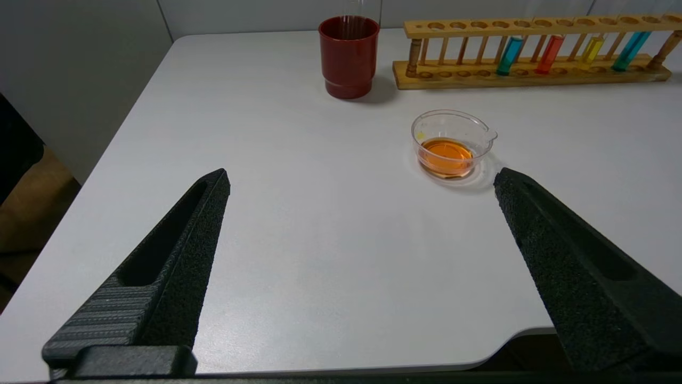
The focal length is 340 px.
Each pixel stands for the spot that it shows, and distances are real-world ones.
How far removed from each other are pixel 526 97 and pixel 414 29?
189 millimetres

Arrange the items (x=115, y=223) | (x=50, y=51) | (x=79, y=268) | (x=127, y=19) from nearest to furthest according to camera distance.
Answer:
1. (x=79, y=268)
2. (x=115, y=223)
3. (x=127, y=19)
4. (x=50, y=51)

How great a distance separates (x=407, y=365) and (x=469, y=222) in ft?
0.505

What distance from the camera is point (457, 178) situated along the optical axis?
38.3cm

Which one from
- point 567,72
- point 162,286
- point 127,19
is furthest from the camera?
point 127,19

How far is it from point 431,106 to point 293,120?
0.627ft

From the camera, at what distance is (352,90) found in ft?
1.596

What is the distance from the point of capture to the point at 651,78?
50.3 cm

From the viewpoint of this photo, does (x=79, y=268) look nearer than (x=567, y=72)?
Yes

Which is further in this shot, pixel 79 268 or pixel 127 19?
pixel 127 19

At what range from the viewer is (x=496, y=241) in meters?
0.328

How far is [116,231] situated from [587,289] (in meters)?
0.390

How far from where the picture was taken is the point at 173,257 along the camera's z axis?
0.081m

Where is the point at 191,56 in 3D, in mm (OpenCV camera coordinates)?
(-256, -233, 597)

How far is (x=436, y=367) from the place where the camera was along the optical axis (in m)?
0.257

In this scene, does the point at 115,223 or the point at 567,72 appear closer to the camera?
the point at 115,223

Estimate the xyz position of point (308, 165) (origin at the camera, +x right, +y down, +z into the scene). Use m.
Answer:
(-0.034, -0.028, 0.405)

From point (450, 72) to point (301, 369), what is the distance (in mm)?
444

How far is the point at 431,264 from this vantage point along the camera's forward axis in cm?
31.2

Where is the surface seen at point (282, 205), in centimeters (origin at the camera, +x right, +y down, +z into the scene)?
(-5.9, 1.7, 36.5)

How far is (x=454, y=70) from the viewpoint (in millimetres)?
512

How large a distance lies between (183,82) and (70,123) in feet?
1.647

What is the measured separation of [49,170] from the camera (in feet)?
4.905
